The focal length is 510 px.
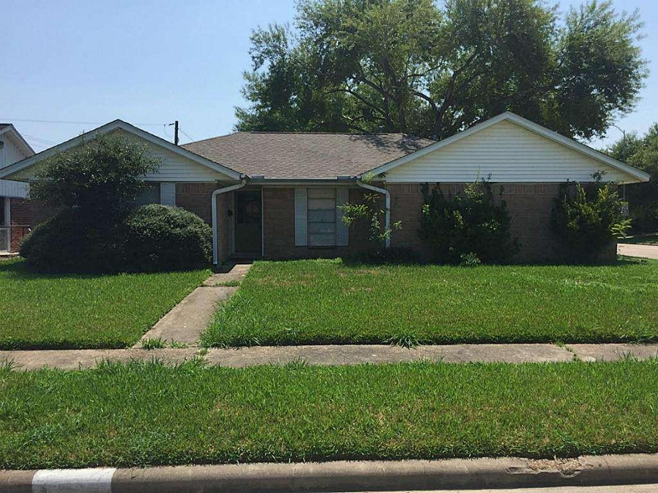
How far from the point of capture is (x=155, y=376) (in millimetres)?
5023

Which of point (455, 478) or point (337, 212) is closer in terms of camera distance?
point (455, 478)

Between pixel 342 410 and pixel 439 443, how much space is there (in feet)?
2.81

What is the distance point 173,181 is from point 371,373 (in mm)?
11028

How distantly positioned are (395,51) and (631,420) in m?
28.3

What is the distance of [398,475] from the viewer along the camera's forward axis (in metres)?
3.47

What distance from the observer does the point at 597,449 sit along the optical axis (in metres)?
3.69

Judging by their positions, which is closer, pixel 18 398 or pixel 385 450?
pixel 385 450

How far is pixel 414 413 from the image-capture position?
13.6ft

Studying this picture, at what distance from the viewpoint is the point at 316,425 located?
12.9ft

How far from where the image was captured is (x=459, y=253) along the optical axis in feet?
47.5

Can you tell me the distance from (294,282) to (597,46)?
995 inches

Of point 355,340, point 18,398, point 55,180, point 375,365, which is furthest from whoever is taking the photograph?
point 55,180

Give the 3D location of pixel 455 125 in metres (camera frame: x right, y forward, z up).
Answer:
(8.68, 34.81, 8.28)

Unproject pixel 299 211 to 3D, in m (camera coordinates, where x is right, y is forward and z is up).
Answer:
(-0.95, 16.22, 1.12)

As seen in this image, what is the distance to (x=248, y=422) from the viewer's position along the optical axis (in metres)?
4.00

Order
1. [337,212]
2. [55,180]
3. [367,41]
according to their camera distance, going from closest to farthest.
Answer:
[55,180], [337,212], [367,41]

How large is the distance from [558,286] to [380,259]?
5.40 m

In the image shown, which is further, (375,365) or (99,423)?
(375,365)

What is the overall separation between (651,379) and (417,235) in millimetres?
10587

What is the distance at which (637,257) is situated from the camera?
19625 millimetres

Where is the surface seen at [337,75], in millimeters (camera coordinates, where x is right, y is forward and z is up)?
(484, 30672, 10315)

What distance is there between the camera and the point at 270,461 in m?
3.57
